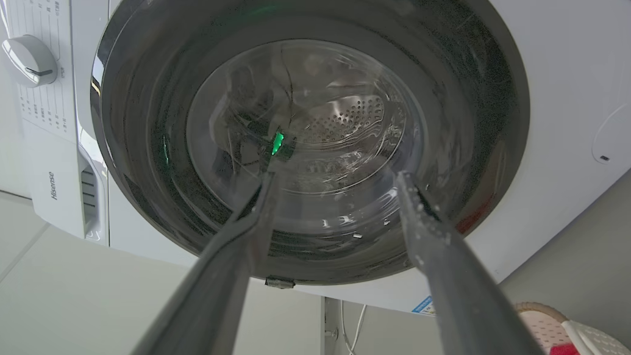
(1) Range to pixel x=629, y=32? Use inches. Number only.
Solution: 11.6
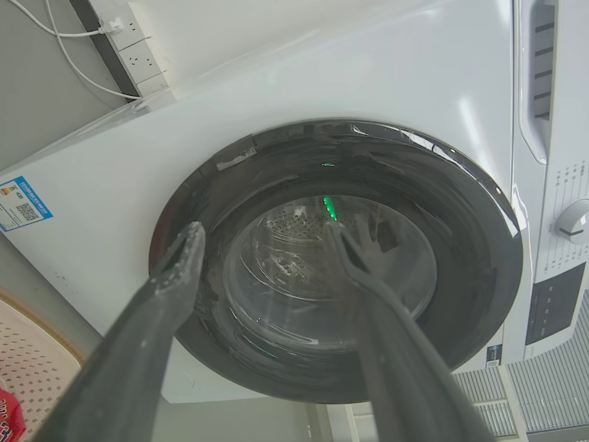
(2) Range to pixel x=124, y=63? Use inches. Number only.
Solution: 33.1
